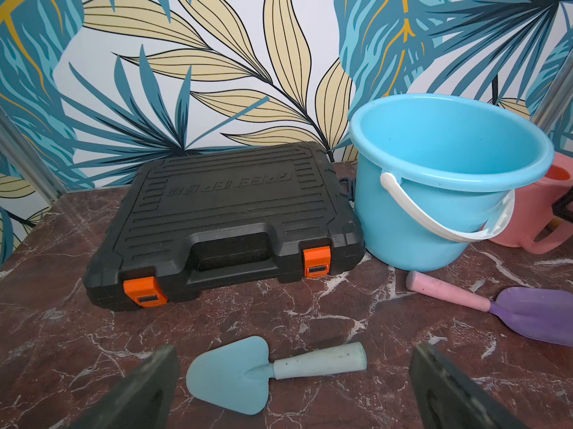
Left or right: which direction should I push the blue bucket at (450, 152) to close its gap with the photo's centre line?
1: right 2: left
2
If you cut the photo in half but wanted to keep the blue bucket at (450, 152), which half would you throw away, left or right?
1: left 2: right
1
